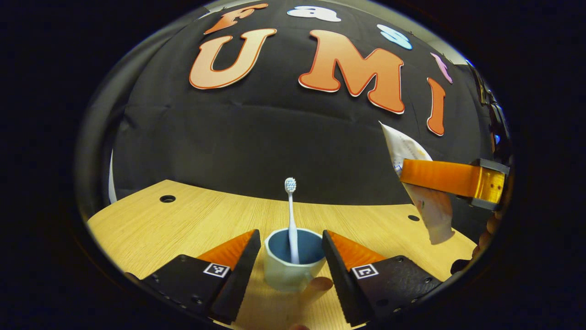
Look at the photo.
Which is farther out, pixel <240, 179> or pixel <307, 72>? pixel <240, 179>
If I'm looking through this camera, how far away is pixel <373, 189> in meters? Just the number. 0.488
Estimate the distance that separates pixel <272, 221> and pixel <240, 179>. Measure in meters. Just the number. 0.198
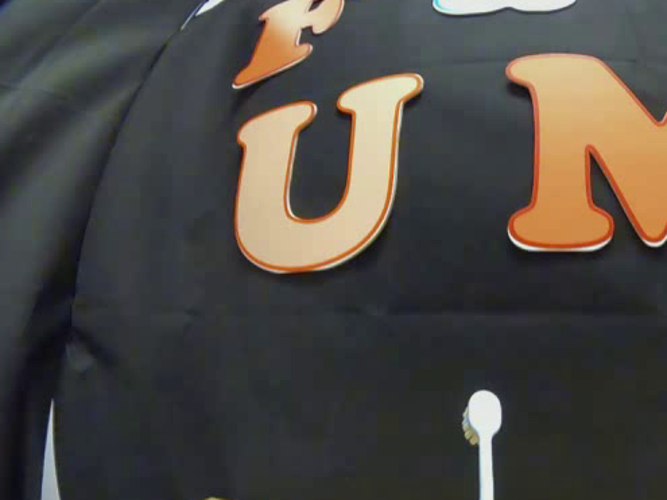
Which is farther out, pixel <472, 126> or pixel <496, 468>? pixel <472, 126>
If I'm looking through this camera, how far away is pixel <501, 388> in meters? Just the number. 0.442
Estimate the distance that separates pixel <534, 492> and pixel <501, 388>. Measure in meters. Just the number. 0.158
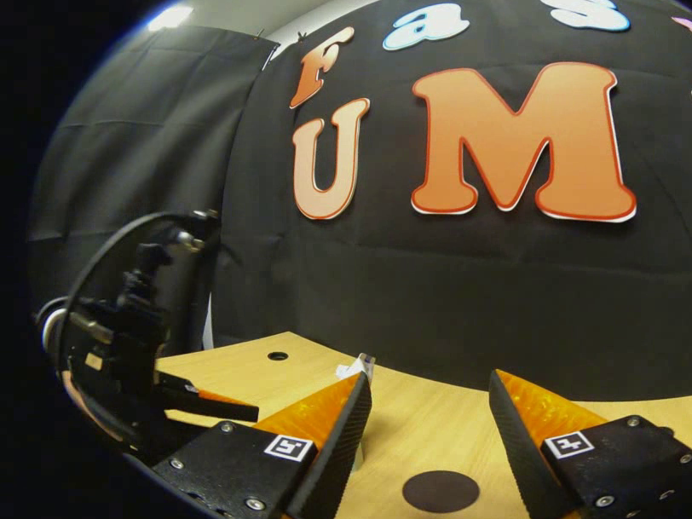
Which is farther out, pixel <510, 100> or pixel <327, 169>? pixel <327, 169>
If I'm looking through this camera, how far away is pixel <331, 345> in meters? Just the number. 0.692
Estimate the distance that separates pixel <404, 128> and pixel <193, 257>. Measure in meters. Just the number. 0.797
